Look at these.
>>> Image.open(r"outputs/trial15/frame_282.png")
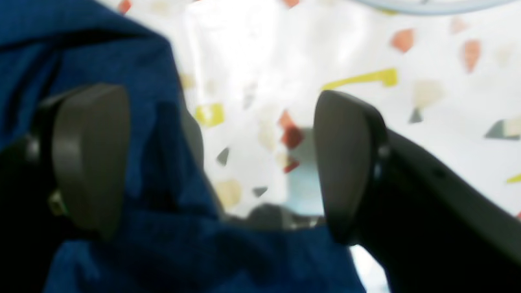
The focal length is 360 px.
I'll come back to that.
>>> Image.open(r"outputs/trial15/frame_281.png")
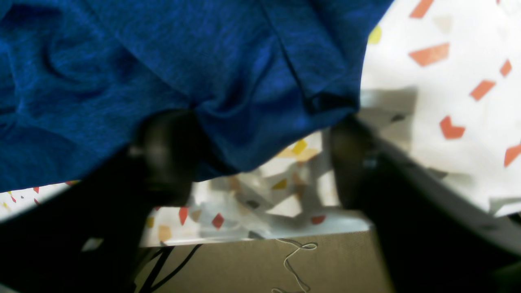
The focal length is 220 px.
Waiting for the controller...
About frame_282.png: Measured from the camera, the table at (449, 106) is 0.146 m away.
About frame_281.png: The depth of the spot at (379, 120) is 0.096 m.
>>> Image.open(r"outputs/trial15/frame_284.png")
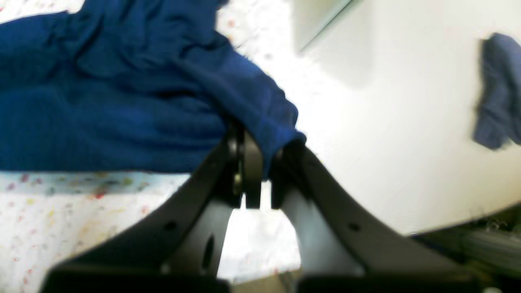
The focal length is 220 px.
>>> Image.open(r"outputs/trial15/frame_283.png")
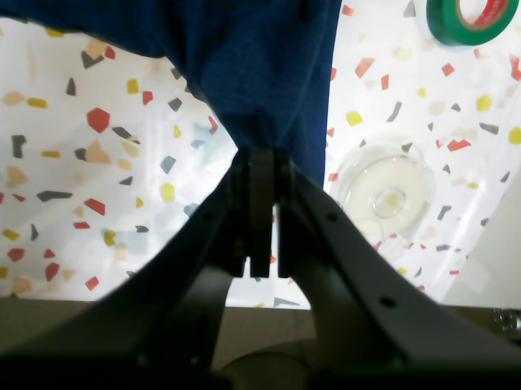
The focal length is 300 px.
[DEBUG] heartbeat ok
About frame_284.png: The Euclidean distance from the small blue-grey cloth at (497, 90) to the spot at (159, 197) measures 0.799 m.
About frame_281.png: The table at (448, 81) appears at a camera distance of 0.091 m.
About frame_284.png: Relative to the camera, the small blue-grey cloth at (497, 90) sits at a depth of 0.539 m.
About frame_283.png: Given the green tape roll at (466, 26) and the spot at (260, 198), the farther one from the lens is the green tape roll at (466, 26).
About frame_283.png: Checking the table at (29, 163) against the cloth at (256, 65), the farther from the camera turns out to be the table.
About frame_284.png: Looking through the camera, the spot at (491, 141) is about 0.555 m away.
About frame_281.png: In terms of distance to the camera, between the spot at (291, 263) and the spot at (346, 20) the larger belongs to the spot at (291, 263).
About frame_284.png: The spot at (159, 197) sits 0.357 m from the camera.
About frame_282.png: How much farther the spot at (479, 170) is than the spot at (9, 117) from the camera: 0.022 m.
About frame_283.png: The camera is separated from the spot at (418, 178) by 0.211 m.
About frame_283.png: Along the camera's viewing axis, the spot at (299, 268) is 0.094 m out.
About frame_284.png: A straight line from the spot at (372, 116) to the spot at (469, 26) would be 0.373 m long.
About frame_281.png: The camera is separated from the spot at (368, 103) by 0.093 m.
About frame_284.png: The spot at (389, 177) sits 0.476 m from the camera.
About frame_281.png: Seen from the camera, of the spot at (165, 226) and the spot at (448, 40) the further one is the spot at (165, 226).
